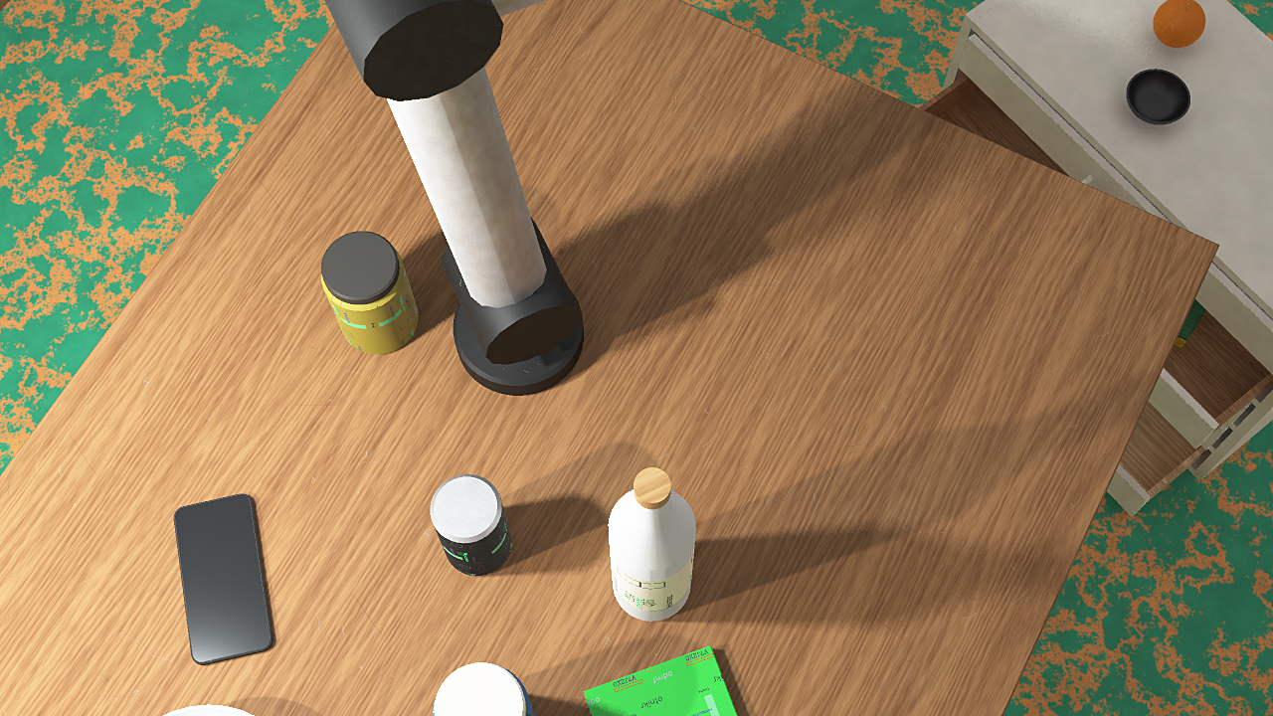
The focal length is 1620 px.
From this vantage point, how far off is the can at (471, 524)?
147 centimeters

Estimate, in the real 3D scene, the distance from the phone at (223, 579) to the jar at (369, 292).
31 centimeters

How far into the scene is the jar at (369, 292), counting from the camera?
155 centimeters

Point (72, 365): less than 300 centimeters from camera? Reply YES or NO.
YES

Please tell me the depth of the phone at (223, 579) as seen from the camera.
157 centimeters

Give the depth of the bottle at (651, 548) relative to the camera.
137 centimeters

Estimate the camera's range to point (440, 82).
111 centimeters

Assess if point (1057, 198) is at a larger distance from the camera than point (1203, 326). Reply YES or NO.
NO

